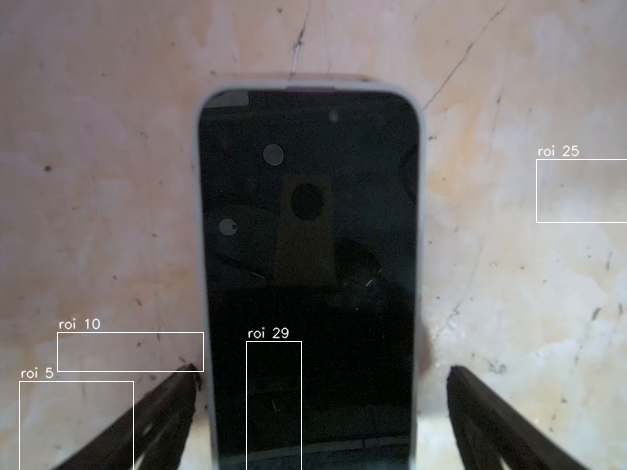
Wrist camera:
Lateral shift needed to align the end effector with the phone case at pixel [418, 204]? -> Right 3.6 cm.
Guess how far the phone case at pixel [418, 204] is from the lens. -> Approximately 9.5 cm.
